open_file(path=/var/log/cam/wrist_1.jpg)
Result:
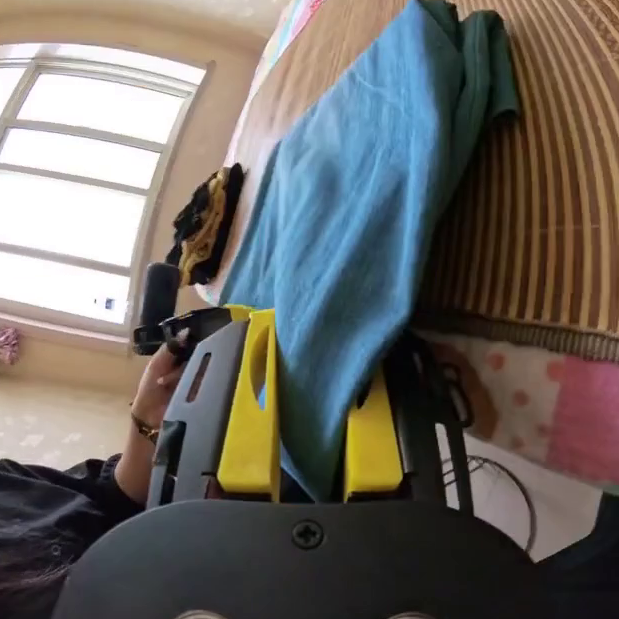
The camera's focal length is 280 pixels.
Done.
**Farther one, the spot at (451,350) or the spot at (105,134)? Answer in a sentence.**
Depth comparison of the spot at (451,350) and the spot at (105,134): the farther is the spot at (105,134).

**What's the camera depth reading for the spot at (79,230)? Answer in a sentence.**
The spot at (79,230) appears at a camera distance of 125 cm.

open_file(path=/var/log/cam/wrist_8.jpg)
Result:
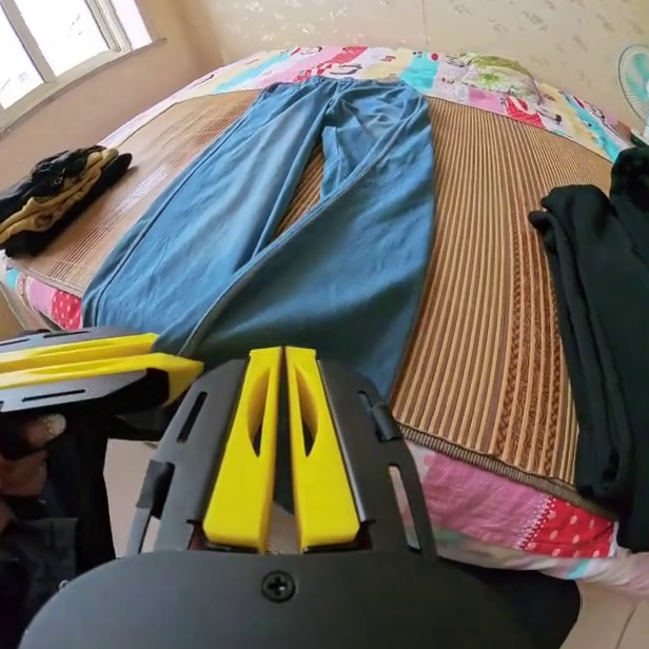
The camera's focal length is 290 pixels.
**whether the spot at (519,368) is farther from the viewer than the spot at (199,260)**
no

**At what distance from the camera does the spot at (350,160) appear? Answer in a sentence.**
The spot at (350,160) appears at a camera distance of 40 cm.

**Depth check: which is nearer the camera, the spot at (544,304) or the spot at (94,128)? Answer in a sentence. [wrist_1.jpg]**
Of the spot at (544,304) and the spot at (94,128), the shallower in depth is the spot at (544,304).

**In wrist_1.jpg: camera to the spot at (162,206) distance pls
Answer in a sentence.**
The distance between the lens and the spot at (162,206) is 130 cm.

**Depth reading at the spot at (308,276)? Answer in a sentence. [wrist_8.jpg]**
The camera sees the spot at (308,276) at a depth of 28 cm.

